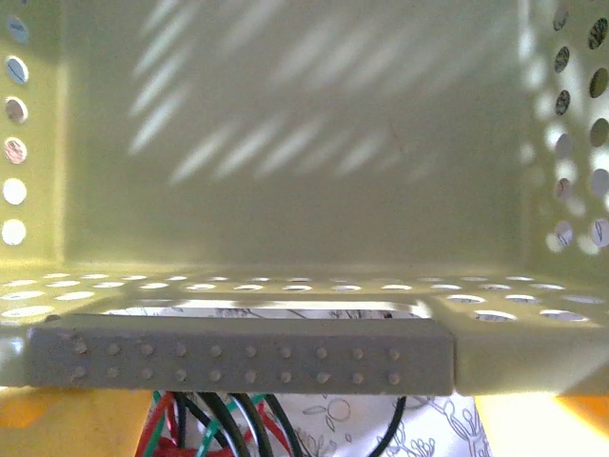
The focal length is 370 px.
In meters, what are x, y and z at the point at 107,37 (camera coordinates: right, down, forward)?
(-0.086, -0.081, 0.157)

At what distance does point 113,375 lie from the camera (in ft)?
0.200

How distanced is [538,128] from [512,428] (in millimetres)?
118

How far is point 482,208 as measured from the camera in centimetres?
14.9

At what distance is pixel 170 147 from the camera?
0.509ft

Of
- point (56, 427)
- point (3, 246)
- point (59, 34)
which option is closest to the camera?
point (56, 427)

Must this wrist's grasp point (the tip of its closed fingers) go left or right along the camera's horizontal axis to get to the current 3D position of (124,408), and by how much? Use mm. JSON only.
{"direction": "left", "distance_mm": 42}

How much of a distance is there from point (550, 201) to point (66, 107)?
0.659ft

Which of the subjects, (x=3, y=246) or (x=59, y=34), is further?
(x=59, y=34)

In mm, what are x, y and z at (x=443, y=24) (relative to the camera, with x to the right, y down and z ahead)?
(56, -83, 151)

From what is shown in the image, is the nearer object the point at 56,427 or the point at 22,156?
the point at 56,427

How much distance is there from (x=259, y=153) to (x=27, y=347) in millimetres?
108

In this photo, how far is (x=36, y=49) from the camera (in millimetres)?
149

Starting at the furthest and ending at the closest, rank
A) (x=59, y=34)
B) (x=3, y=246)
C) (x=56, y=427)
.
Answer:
(x=59, y=34), (x=3, y=246), (x=56, y=427)

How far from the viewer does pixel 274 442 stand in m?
0.149

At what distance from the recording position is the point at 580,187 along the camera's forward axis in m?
0.128

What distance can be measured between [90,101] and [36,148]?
29 mm

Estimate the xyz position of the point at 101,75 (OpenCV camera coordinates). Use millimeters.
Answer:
(-88, -65, 157)

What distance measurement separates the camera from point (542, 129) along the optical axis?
144 millimetres

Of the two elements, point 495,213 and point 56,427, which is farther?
point 495,213

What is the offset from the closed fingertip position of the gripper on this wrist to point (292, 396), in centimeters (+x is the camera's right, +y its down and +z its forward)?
(-0.7, 3.2, 5.6)

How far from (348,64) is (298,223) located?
69mm

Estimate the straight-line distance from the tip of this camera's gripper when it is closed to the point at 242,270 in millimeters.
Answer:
68

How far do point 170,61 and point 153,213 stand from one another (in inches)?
2.54

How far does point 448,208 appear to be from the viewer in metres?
0.150

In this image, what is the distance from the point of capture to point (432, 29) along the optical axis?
5.93 inches

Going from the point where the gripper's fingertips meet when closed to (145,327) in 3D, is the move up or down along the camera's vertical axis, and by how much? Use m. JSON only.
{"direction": "up", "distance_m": 0.019}
